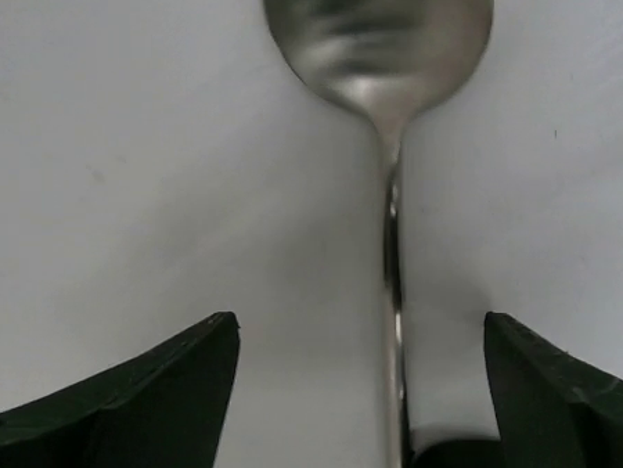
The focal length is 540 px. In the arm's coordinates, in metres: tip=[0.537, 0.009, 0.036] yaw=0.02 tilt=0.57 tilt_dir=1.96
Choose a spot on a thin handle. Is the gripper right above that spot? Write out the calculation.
Thin handle: pixel (393, 299)
Where the gripper would land: (366, 307)
Gap right in the picture: about 0.009 m
Gap up in the picture: about 0.004 m
Picture right, in the arm's axes = (cos(yaw), sin(yaw)) = (cos(0.02), sin(0.02)) = (1.000, 0.020)
Picture up, in the arm's axes = (-sin(yaw), cos(yaw)) = (-0.020, 1.000)
Move = gap right * picture right + gap up * picture up = 0.009 * (1.000, 0.020) + 0.004 * (-0.020, 1.000) = (0.009, 0.004) m
Goal = tip + move = (0.537, 0.009) + (0.009, 0.004) = (0.546, 0.013) m
Distance to move = sqrt(0.009^2 + 0.004^2) = 0.010 m
Lined up (within 0.02 m)? 0.010 < 0.02, so yes
